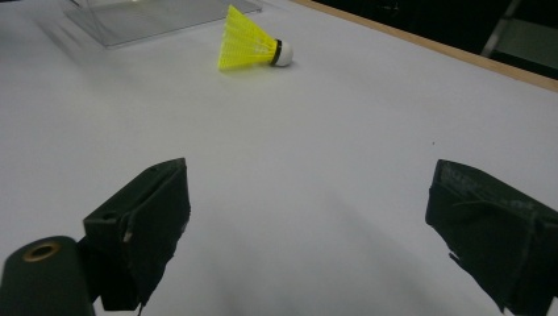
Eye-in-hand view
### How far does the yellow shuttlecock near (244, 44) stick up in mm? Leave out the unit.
48

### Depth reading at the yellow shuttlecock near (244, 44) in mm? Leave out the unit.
303

